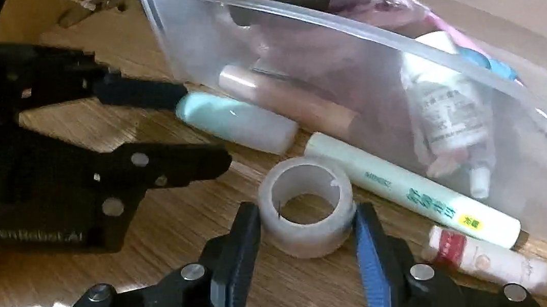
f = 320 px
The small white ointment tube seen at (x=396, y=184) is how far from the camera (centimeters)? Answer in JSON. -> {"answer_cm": 13}
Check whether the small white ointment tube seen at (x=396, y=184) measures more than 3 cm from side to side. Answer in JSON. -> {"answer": false}
